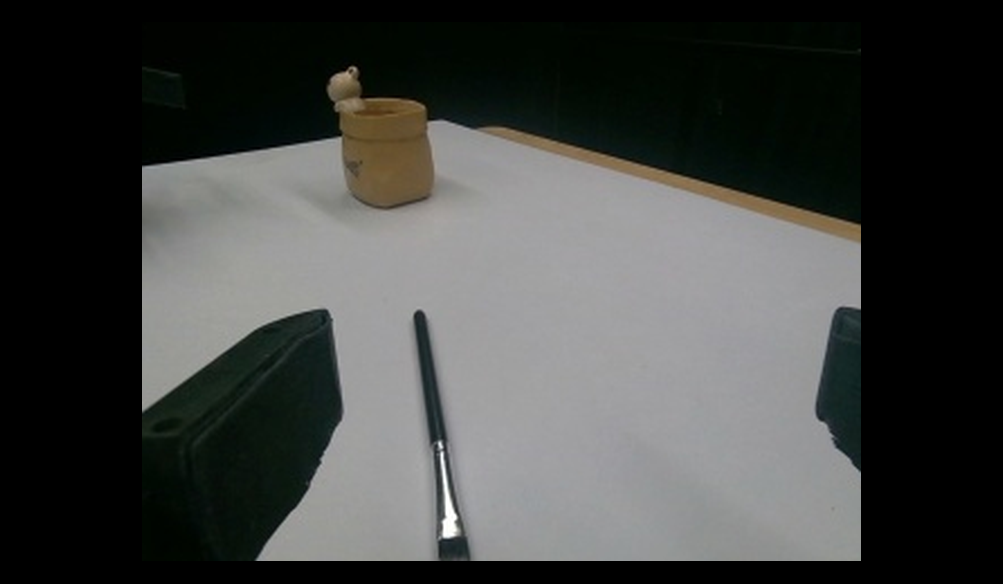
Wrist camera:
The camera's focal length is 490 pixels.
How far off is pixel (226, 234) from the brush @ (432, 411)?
around 0.263 m
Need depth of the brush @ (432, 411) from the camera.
around 0.215 m
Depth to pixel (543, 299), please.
around 0.301 m
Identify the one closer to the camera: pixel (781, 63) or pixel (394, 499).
pixel (394, 499)
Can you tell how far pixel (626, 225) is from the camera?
around 0.397 m
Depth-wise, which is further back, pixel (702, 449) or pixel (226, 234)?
pixel (226, 234)
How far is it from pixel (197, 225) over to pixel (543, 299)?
around 0.286 m
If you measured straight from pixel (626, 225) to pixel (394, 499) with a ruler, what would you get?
around 0.289 m
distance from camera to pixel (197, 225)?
around 0.396 m
